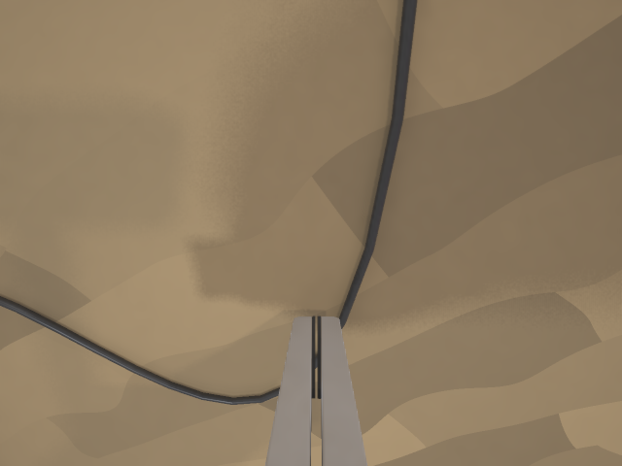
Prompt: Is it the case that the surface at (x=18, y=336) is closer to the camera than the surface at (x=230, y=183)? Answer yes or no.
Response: No

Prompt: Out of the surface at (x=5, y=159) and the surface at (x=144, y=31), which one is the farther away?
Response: The surface at (x=5, y=159)

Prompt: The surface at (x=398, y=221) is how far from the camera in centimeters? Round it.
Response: 14 centimetres

